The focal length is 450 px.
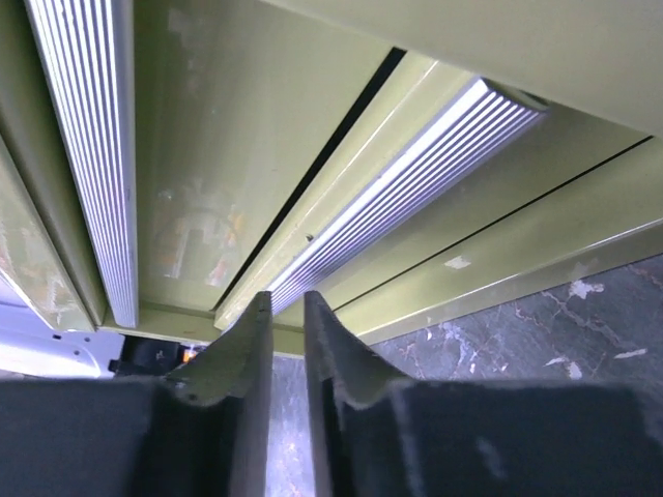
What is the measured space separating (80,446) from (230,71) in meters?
0.074

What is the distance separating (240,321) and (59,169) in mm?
56

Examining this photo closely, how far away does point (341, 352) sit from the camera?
0.300 feet

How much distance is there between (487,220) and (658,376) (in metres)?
0.055

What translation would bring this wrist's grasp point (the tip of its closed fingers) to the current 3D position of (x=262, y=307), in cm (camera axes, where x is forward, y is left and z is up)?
(-2.6, 0.5, 0.1)

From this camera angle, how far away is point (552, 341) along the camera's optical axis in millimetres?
139

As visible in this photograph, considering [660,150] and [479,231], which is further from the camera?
[479,231]

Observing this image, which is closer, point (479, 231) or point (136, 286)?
point (479, 231)

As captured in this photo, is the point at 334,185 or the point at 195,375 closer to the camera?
the point at 195,375

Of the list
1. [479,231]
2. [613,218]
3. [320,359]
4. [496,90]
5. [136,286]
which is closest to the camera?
[496,90]

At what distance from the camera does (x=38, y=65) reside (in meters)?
0.073

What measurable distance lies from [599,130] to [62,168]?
119 mm

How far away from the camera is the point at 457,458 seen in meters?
0.032

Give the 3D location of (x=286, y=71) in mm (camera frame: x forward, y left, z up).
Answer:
(86, 9, 34)

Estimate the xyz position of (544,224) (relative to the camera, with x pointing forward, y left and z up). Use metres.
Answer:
(0.125, -0.057, 0.007)

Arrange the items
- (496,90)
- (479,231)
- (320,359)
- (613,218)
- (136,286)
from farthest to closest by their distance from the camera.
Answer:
1. (136,286)
2. (479,231)
3. (613,218)
4. (320,359)
5. (496,90)

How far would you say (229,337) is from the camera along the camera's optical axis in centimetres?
10.1

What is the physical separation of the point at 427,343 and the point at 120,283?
0.427 ft

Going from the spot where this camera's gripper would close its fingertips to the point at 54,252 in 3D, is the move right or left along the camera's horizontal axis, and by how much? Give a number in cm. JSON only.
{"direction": "left", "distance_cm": 7.0}

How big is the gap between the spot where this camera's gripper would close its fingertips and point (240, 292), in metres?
0.057

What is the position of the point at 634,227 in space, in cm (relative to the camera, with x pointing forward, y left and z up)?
(11.0, -7.0, 0.5)

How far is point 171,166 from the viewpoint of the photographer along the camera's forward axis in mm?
116

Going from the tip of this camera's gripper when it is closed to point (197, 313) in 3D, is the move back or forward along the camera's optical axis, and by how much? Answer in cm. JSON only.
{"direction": "forward", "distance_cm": 10.2}

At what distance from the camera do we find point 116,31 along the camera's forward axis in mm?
61

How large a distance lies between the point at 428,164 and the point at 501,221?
0.209 ft

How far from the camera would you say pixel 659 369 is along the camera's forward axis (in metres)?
0.110

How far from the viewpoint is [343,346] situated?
0.095 meters
